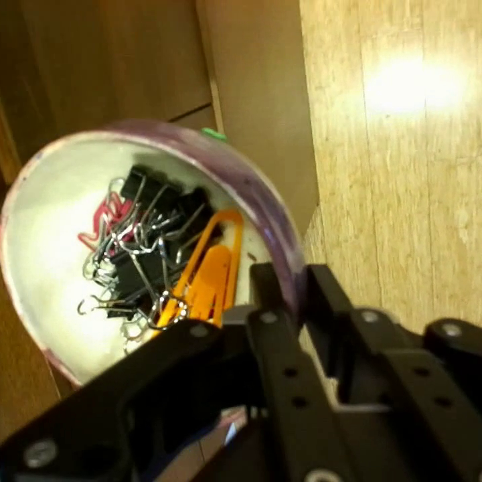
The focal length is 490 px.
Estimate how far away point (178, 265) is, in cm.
18.3
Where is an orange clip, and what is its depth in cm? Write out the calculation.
Position in the image: (209, 280)
Edges: (192, 253), (236, 275)
Apparent size = √((236 − 192)² + (275 − 253)²) = 49 px
True size ≈ 1.7 cm
Depth = focal length × true size ÷ apparent size = 490 × 1.7 ÷ 49 = 17.0 cm
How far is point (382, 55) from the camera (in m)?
1.146
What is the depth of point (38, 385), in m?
0.323
